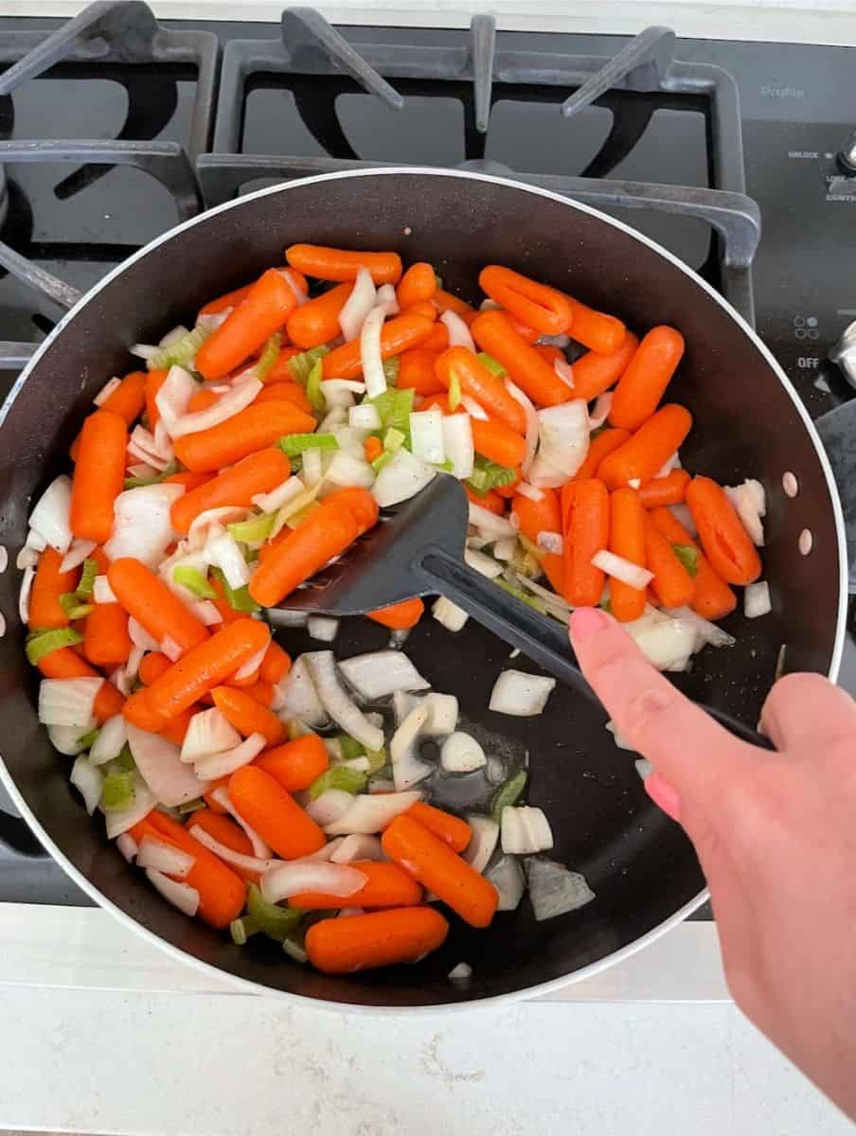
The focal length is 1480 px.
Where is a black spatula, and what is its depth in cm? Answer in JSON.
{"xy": [445, 572], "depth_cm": 50.5}
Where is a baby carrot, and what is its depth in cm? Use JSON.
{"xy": [374, 939], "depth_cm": 49.3}
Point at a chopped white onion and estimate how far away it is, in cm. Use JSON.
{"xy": [372, 812], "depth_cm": 52.2}
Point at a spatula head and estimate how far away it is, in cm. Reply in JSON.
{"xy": [389, 556], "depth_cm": 51.8}
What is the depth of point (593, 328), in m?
0.546
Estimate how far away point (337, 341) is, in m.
0.565
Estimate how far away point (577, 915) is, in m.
0.517
